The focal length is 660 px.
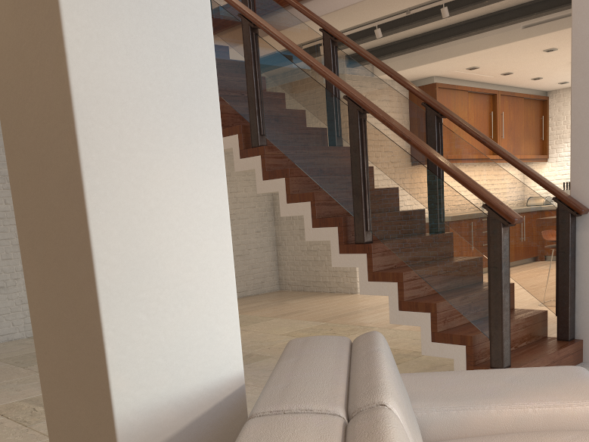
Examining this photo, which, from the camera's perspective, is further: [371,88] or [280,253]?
[280,253]

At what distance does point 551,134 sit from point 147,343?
11262 millimetres

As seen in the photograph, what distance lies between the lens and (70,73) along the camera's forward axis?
1.63 meters

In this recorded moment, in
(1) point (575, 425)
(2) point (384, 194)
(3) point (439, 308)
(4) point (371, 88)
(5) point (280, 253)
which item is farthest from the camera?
(5) point (280, 253)

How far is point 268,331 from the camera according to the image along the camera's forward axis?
656 cm

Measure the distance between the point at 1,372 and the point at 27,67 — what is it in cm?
450

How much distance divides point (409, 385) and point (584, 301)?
2595mm

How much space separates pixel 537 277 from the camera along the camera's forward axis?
467cm

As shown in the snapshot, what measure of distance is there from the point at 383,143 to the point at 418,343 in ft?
6.18

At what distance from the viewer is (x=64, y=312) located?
5.83 ft

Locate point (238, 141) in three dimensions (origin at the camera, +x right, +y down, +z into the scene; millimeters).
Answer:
(-446, -613, 5427)

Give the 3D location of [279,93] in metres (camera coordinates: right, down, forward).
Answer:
(-0.11, -0.92, 5.12)

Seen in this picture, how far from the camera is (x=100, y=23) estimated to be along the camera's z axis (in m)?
1.70

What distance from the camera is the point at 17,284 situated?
7.26 m

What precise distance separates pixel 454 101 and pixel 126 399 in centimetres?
886

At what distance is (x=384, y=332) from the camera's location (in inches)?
239

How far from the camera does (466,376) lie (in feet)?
8.04

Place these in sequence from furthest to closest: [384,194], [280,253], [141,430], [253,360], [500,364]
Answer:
[280,253] > [253,360] > [384,194] > [500,364] > [141,430]

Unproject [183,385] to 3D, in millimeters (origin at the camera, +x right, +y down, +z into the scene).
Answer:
(-312, 456, 1795)

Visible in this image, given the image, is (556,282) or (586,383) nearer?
(586,383)

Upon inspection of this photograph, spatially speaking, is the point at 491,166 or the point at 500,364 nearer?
the point at 500,364

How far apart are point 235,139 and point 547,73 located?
6331 millimetres

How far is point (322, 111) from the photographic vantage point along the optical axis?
4.83m
